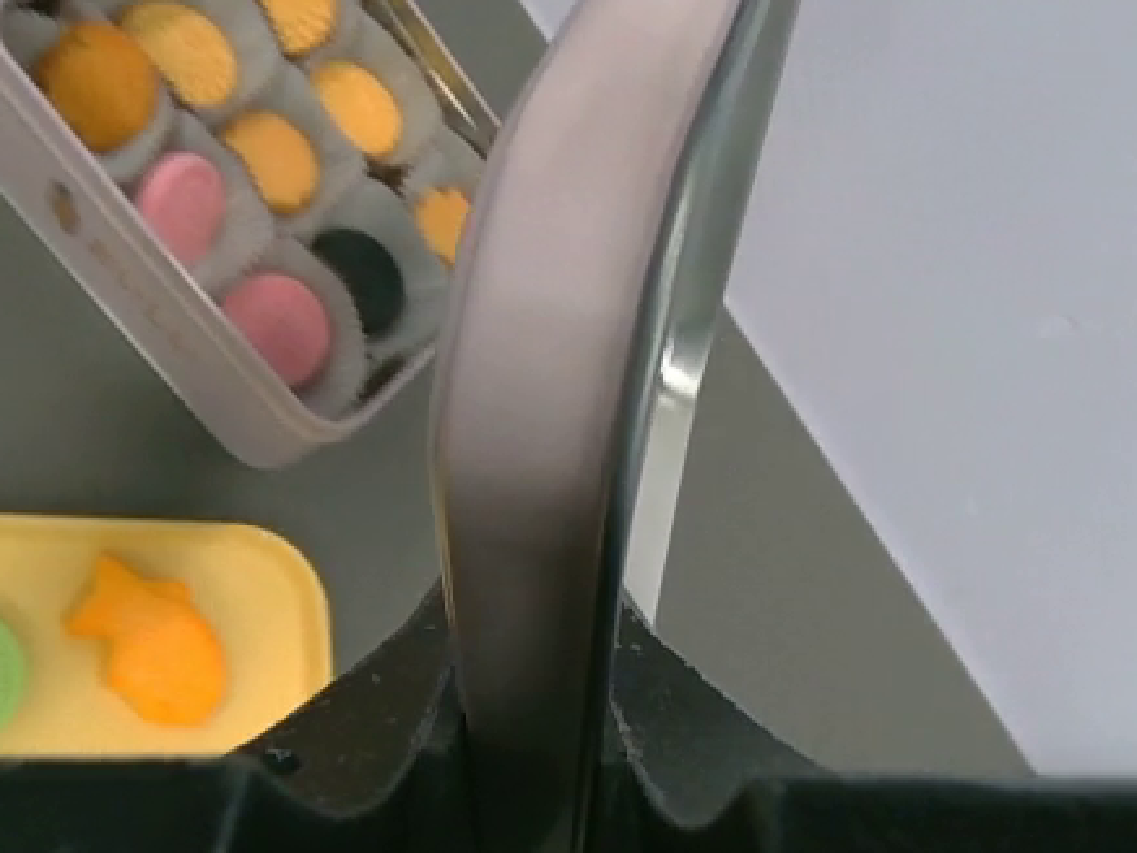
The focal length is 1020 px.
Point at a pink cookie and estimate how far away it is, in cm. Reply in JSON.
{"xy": [279, 315], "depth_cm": 39.2}
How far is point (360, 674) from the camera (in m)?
0.10
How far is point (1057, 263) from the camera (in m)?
0.54
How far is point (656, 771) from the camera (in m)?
0.07
